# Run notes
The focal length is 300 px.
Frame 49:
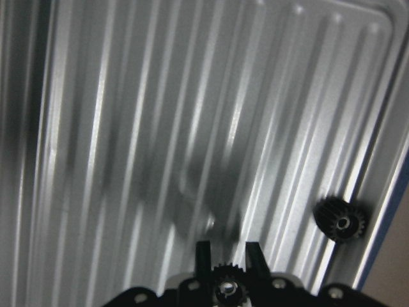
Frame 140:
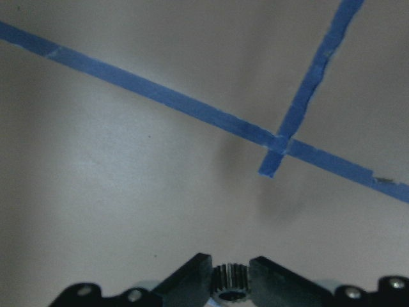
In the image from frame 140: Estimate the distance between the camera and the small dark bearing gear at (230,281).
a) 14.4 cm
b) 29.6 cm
a) 14.4 cm
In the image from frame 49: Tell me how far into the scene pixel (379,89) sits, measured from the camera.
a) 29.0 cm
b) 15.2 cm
b) 15.2 cm
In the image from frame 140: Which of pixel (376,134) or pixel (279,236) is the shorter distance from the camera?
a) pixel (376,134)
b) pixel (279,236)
a) pixel (376,134)
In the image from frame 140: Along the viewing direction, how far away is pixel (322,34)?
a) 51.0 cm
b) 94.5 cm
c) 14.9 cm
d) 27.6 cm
c) 14.9 cm
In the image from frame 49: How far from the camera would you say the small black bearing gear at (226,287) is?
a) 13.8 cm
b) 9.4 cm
a) 13.8 cm
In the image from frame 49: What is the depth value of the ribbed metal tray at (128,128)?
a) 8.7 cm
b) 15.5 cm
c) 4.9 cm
b) 15.5 cm
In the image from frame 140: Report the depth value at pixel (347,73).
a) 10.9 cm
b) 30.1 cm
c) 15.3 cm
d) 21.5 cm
c) 15.3 cm
